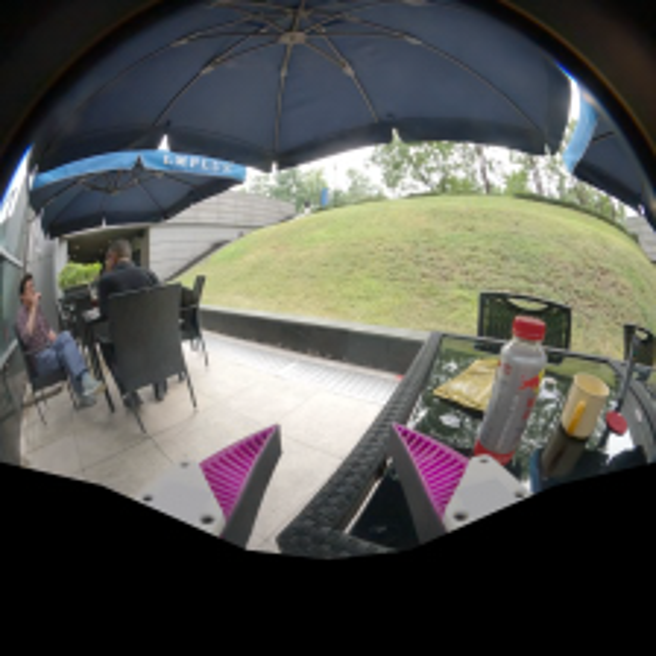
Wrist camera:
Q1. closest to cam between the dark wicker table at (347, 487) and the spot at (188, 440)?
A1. The dark wicker table at (347, 487) sits closer.

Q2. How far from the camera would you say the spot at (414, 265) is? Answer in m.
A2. 3.405m, roughly.

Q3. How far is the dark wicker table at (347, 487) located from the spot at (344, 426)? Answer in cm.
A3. approx 123.4cm

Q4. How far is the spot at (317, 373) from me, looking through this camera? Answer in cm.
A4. 211.1cm.

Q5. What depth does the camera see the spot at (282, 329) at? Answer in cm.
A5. Around 259.7cm.

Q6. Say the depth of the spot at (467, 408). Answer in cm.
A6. Around 36.6cm.

